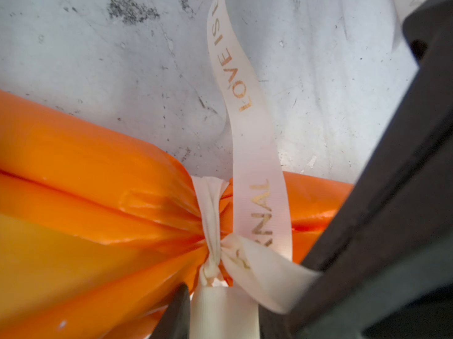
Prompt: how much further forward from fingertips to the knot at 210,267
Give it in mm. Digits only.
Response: 7

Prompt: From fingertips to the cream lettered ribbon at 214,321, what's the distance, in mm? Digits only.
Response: 9

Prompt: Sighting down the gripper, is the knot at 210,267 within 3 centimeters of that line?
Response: yes

